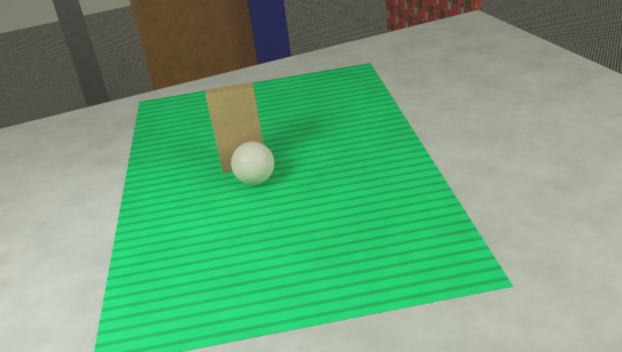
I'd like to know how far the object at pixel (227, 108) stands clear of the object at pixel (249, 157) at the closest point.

approx. 0.4 cm

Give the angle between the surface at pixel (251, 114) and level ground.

approx. 90 degrees

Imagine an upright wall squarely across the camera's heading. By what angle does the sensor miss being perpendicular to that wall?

approx. 58 degrees

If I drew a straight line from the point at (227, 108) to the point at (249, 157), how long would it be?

approx. 7.3 cm

